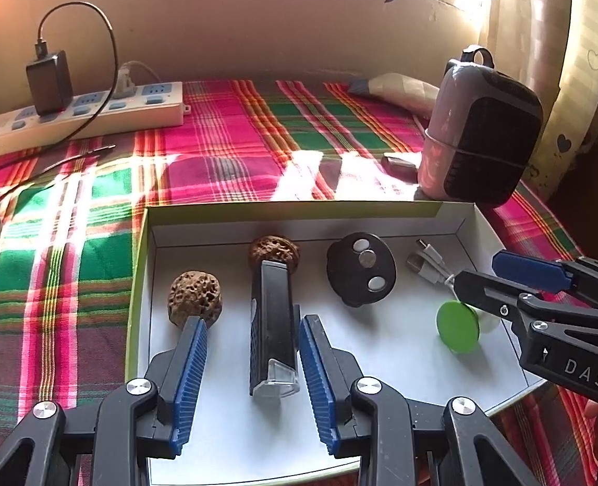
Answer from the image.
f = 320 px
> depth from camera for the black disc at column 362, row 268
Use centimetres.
It's roughly 18 centimetres from the lens.
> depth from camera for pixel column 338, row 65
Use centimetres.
It's roughly 47 centimetres from the lens.
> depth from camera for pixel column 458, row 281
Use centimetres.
It's roughly 16 centimetres from the lens.
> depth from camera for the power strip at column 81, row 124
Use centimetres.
It's roughly 26 centimetres from the lens.
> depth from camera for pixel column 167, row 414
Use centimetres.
It's roughly 7 centimetres from the lens.
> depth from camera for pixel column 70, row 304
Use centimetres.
It's roughly 15 centimetres from the lens.
